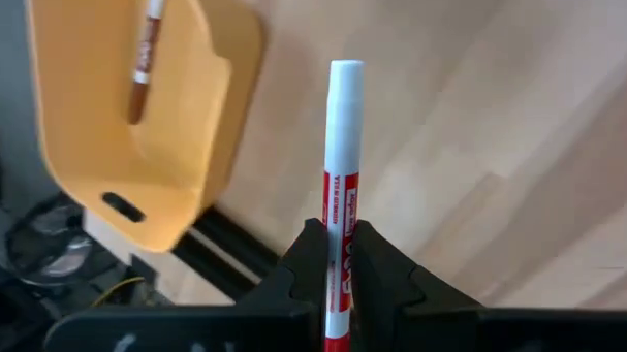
- depth to the brown marker seen at column 143, row 64: 287 mm.
- depth to the white-and-red marker seen at column 343, row 148: 92 mm.
- est. distance the yellow bin seen at column 134, row 137 to the brown marker seen at column 143, row 64: 76 mm.
- viewer distance to the yellow bin seen at column 134, row 137: 325 mm.
- the spot at column 269, row 250 depth (from camera): 320 mm.
- measured depth of the spot at column 540, row 274: 222 mm.
- est. distance the spot at column 269, row 250 to the white-and-red marker seen at column 343, row 148: 246 mm.
- d(the spot at column 497, row 127, the spot at column 23, row 95): 2417 mm.
